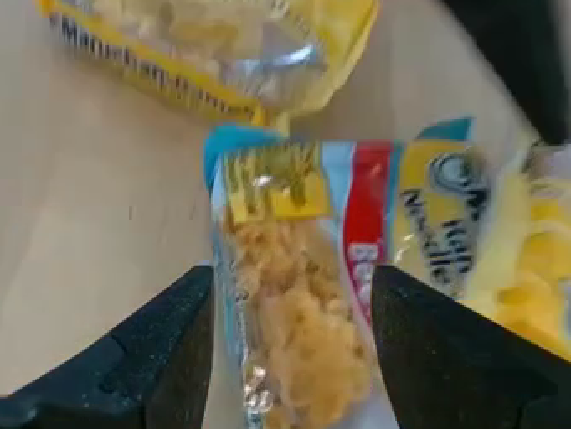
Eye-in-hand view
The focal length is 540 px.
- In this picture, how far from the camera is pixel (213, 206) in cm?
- 19.0 centimetres.
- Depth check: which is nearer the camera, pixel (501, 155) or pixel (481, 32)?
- Pixel (481, 32).
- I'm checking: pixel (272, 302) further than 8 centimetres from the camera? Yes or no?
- Yes.
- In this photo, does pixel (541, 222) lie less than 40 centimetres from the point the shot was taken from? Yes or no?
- Yes.
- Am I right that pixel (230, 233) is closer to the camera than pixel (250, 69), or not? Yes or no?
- Yes.
